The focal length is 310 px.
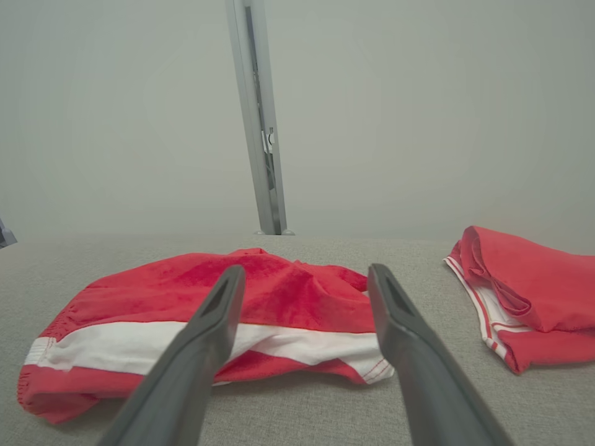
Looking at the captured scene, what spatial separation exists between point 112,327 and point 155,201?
75.4 cm

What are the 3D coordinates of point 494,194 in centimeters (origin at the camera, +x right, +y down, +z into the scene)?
(43.3, -6.2, 67.2)

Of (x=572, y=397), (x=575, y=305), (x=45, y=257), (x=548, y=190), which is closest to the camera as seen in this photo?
(x=572, y=397)

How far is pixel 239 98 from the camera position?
0.729 metres

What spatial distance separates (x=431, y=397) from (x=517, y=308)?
25.5 cm

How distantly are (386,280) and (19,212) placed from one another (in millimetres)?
1357

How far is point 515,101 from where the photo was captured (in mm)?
600

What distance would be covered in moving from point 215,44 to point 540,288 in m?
0.737

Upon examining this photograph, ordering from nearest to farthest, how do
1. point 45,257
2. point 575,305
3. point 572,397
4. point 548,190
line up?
point 572,397, point 575,305, point 45,257, point 548,190

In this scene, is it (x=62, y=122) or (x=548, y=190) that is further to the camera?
(x=62, y=122)

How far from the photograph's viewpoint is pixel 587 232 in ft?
2.121

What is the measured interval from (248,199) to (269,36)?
0.370m

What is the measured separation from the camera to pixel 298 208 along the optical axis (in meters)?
0.813

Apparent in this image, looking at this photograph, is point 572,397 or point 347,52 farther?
point 347,52

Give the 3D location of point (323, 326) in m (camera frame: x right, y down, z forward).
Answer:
(0.019, 0.077, 0.224)

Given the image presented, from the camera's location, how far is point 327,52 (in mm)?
657

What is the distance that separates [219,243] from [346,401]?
0.337m

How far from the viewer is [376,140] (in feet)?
2.287

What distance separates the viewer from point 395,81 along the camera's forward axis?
645 millimetres

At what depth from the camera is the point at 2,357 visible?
27.5cm

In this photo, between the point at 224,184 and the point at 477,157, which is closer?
the point at 477,157

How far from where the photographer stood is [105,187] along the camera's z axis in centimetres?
91.1

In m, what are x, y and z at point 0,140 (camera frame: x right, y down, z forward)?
(-0.902, -0.251, 0.932)
